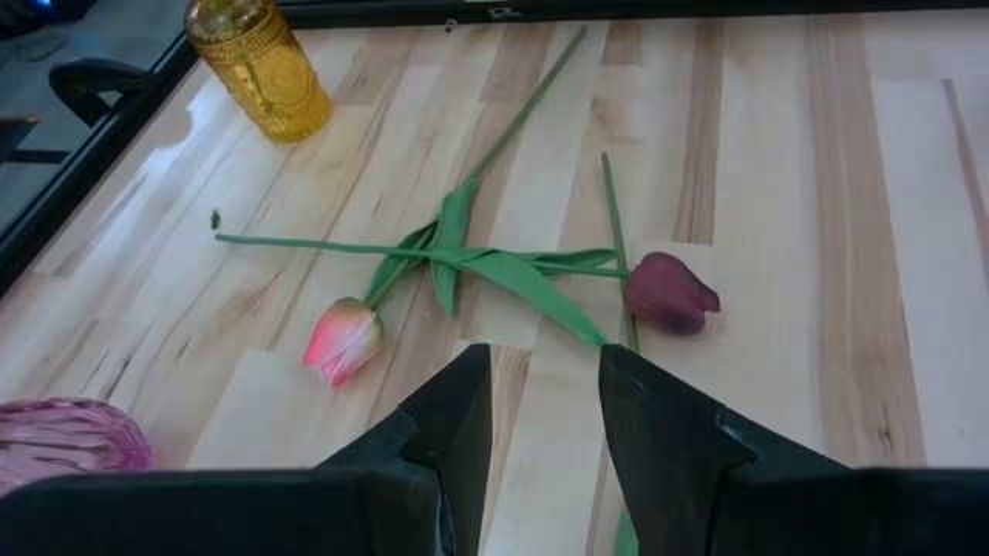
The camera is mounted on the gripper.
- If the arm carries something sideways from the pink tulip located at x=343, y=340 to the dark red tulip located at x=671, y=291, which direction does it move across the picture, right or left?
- Right
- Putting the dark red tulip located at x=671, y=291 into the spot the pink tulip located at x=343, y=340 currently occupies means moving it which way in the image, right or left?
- Left
